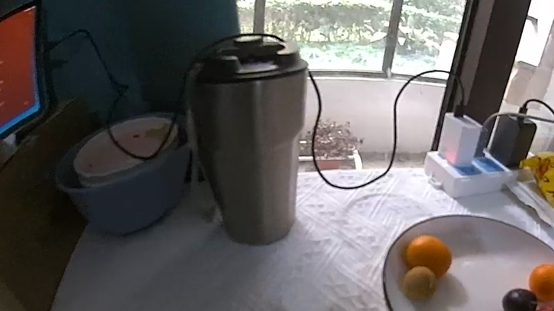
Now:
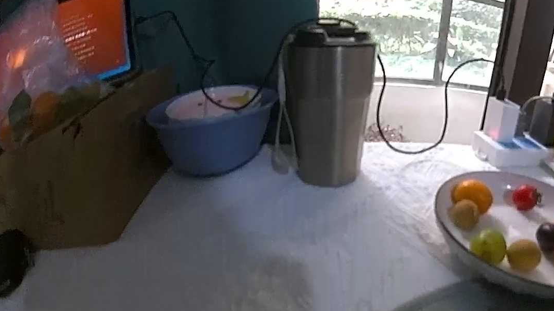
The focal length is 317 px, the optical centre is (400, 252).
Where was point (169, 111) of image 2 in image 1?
[77, 163]
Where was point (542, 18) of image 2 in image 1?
[509, 20]
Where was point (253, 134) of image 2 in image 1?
[171, 182]
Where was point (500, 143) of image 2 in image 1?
[459, 169]
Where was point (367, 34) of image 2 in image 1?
[294, 54]
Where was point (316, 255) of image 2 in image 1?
out of view
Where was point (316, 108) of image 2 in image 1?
[233, 159]
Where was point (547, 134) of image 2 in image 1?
[511, 154]
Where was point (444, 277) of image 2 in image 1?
out of view
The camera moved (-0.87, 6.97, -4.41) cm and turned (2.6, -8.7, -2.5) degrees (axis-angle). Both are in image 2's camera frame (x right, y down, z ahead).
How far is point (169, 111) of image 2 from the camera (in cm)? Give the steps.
In image 1: (77, 163)
Lens distortion: too large to triangulate
Estimated depth ≈ 25.4 cm
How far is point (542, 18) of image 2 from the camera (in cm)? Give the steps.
In image 1: (509, 20)
Lens distortion: too large to triangulate
Estimated depth ≈ 37.0 cm
